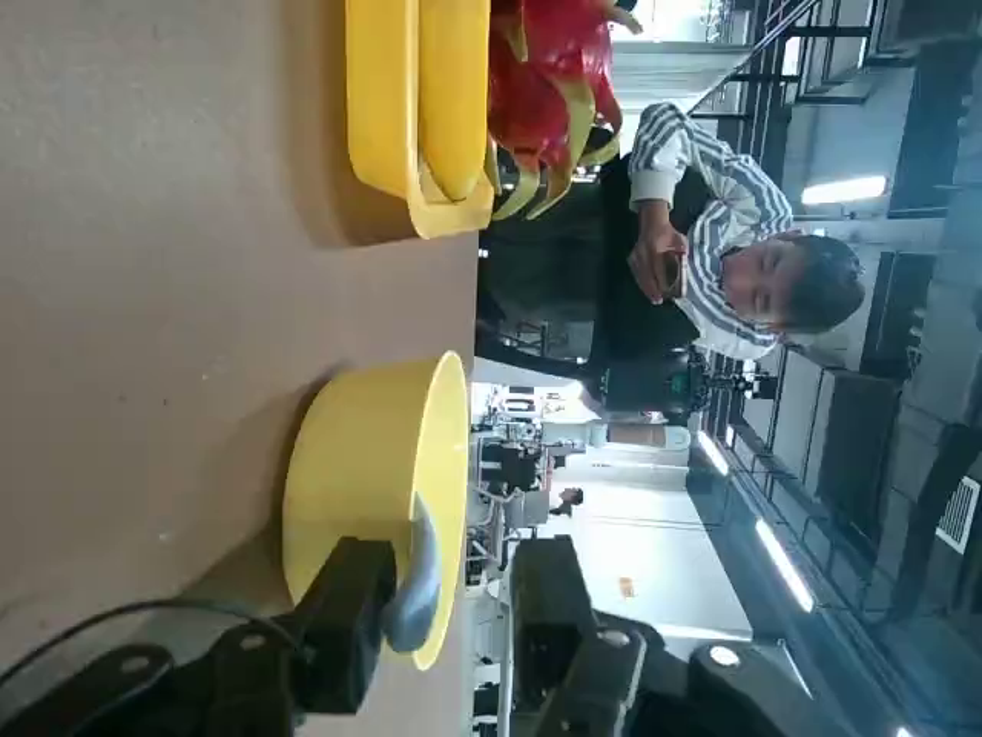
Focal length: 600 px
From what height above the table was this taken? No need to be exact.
~9 cm.
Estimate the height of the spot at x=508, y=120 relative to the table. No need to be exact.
~5 cm.
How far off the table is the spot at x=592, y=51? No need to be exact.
~10 cm.
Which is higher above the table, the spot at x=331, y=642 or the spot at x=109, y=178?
The spot at x=331, y=642.
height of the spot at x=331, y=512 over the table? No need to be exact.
~2 cm.
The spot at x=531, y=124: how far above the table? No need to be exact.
~7 cm.
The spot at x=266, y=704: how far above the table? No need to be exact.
~5 cm.
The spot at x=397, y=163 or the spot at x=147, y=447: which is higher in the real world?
The spot at x=397, y=163.
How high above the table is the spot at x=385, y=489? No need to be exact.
~4 cm.
